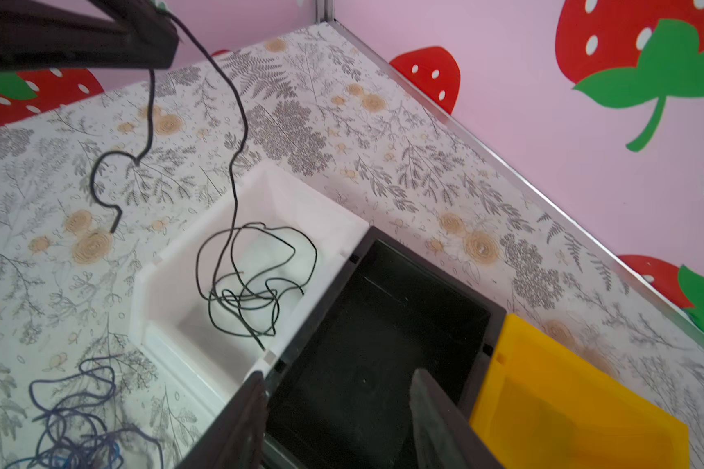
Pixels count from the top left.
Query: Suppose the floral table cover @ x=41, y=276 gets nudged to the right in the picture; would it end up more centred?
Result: yes
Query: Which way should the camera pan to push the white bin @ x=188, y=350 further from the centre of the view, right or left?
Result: right
